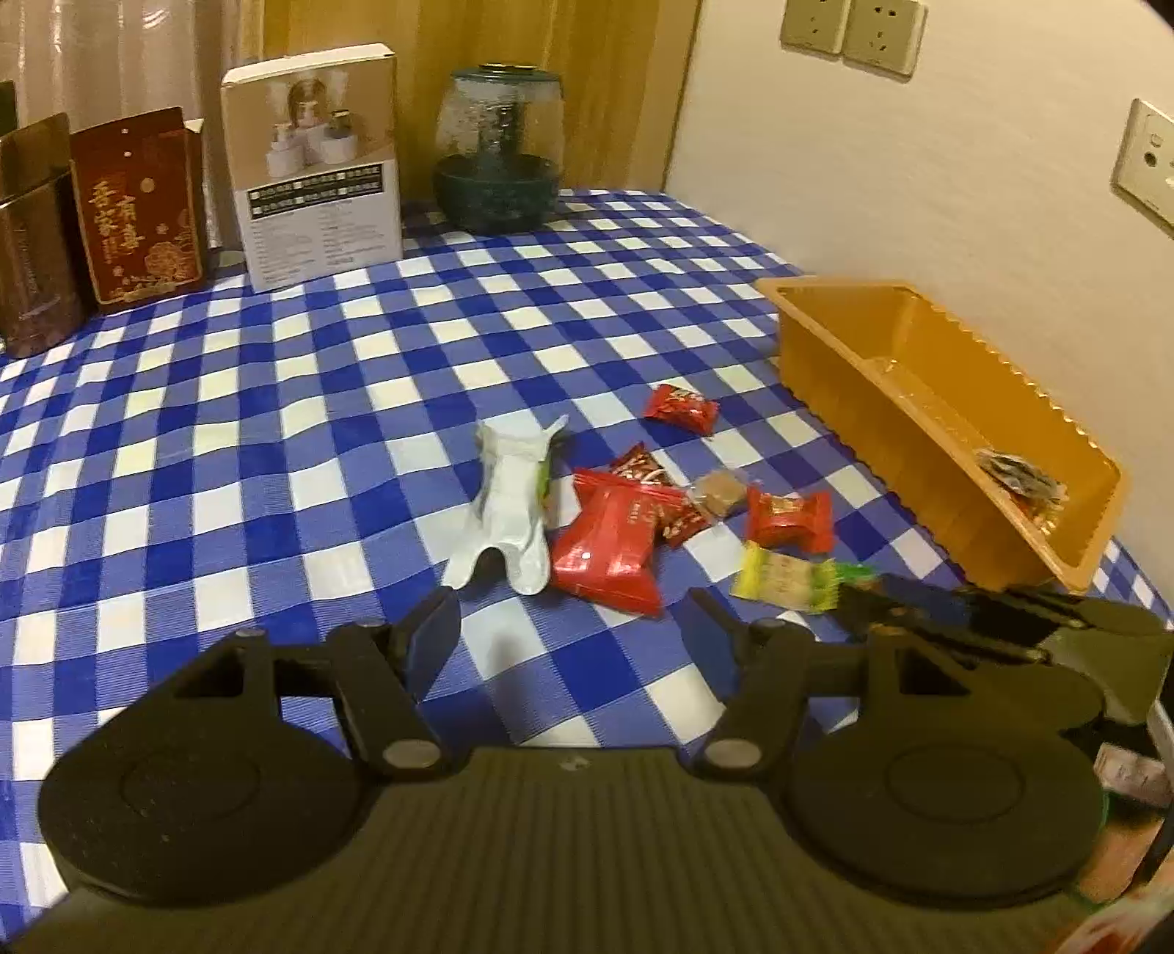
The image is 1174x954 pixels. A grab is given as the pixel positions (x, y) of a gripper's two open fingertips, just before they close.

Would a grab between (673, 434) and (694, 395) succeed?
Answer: Yes

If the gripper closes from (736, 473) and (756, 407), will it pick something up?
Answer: No

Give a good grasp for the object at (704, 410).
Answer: [[669, 447], [697, 385]]

